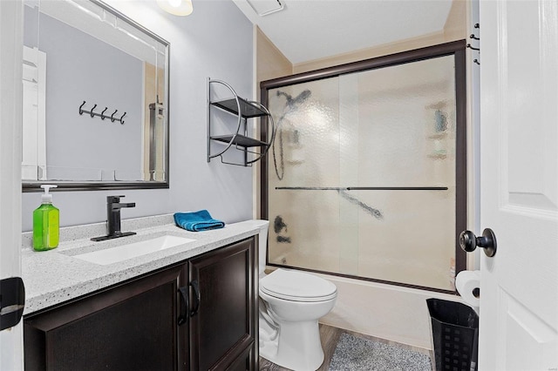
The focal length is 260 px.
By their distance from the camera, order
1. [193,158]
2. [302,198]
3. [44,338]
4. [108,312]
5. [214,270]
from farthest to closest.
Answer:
[302,198] > [193,158] > [214,270] > [108,312] > [44,338]

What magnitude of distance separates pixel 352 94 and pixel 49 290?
2.21m

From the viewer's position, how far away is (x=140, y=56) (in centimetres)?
133

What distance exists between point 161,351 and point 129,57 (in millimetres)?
1303

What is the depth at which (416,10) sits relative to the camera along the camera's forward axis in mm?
2107

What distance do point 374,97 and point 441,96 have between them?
485 mm

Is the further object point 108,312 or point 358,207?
point 358,207

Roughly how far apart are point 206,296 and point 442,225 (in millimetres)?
1713

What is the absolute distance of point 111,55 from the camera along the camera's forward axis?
121 cm

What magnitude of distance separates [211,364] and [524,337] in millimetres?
1051

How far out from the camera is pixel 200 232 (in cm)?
130

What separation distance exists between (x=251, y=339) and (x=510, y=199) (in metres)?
1.28

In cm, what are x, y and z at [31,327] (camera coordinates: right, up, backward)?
(-53, -30, -56)

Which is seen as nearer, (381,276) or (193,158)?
(193,158)

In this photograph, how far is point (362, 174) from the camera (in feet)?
7.20

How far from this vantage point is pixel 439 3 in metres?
2.01

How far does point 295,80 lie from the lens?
2.26m

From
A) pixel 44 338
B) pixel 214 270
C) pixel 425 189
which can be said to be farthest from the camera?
pixel 425 189

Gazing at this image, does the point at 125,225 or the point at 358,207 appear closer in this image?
the point at 125,225

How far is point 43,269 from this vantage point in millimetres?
707

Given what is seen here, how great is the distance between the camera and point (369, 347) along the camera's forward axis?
1.82 metres

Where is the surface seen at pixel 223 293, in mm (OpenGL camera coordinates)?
(-246, -482, -1157)

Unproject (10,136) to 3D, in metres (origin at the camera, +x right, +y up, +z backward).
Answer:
(-0.37, 0.07, -0.36)
